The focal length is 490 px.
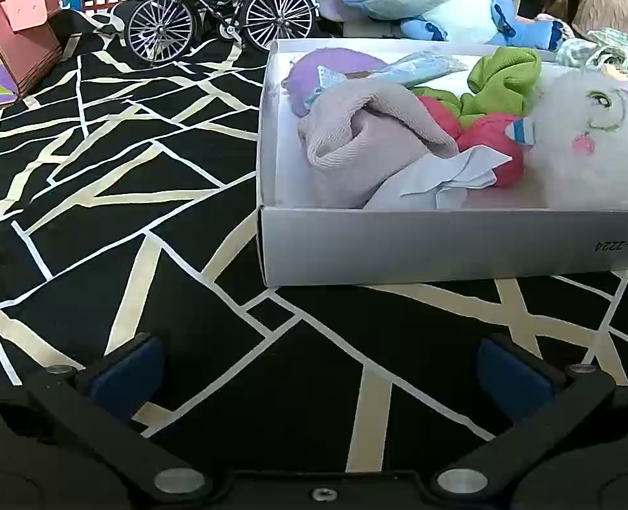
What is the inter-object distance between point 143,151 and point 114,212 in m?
0.061

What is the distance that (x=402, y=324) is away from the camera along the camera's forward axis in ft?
0.559

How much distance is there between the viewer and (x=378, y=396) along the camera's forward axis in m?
0.148

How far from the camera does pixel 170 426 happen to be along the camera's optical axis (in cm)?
13.9

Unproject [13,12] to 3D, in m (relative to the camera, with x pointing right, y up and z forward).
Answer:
(-0.271, 0.211, 0.330)

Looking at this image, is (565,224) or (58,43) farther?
(58,43)

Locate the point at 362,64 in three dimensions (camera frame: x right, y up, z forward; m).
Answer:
(0.031, 0.122, 0.292)

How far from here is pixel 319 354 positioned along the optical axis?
161mm

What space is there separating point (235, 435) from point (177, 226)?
0.107m

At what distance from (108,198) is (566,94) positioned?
0.222 metres

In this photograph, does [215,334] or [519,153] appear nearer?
[215,334]

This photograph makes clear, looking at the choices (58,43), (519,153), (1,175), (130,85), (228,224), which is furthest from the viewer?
(58,43)

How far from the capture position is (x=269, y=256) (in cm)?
17.2

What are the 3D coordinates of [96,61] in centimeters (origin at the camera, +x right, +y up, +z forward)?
(-21.7, 18.9, 41.7)

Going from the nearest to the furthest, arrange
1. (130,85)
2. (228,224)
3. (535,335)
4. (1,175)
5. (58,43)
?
(535,335)
(228,224)
(1,175)
(130,85)
(58,43)

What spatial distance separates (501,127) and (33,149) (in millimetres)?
277

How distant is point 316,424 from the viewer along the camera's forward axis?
14.1 cm

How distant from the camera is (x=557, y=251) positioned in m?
0.176

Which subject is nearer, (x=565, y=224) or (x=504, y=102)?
(x=565, y=224)

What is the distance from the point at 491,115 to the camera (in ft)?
0.686

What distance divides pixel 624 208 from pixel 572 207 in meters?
0.025

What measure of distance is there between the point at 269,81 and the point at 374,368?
0.185m

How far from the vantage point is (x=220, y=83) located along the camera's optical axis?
0.355 m
